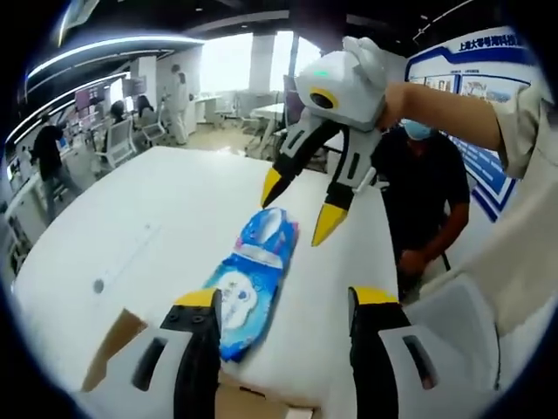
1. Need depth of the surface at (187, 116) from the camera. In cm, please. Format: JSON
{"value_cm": 299.0}
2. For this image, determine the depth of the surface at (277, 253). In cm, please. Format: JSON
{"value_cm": 32.8}
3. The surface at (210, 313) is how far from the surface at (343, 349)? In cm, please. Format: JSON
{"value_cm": 26.5}
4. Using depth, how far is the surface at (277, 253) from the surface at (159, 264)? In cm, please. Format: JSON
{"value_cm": 25.0}
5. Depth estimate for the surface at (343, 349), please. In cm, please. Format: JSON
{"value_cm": 21.9}
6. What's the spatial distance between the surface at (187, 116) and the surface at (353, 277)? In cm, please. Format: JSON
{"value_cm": 391.9}
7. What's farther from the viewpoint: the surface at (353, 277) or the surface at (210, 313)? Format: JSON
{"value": "surface at (353, 277)"}
